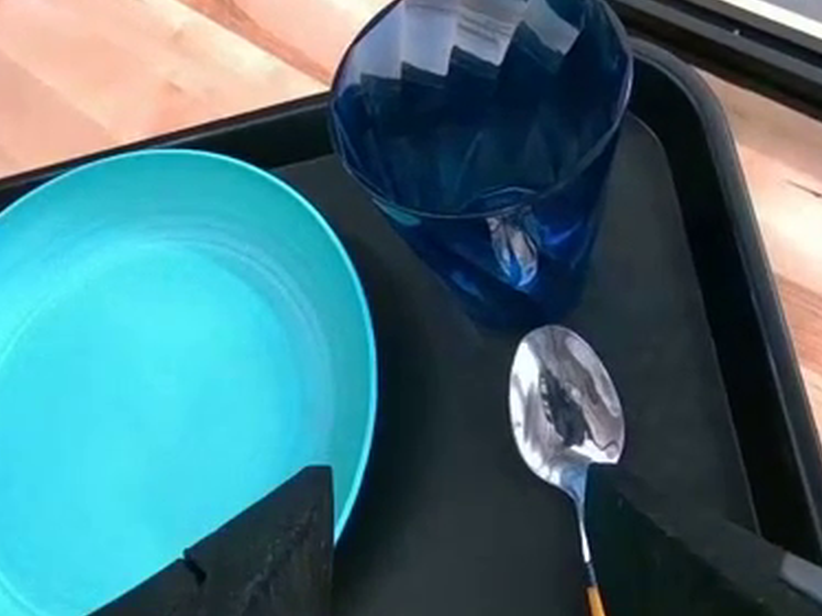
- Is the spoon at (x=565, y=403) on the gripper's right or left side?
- Right for the spoon at (x=565, y=403).
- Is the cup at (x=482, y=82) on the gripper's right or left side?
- Right for the cup at (x=482, y=82).
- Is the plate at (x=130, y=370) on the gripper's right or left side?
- Left for the plate at (x=130, y=370).
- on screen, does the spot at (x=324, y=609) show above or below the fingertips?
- In the picture, the spot at (x=324, y=609) is below the fingertips.
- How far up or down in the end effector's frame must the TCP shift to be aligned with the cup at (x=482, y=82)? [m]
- The TCP, moving up or down in the end effector's frame to center on the cup at (x=482, y=82), needs to go 0.062 m up.
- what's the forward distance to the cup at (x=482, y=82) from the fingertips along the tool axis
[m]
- Roughly 0.165 m ahead of the tips.
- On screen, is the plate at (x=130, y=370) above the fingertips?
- Yes.
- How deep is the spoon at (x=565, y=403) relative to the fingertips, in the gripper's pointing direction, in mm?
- About 161 mm along the axis.
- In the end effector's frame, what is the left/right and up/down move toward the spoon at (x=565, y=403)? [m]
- It's 0.055 m right and 0.055 m down.
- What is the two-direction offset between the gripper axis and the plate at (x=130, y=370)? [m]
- The gripper should go 0.142 m left and 0.066 m down.
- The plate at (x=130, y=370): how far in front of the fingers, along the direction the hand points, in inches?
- Roughly 9.0 in.
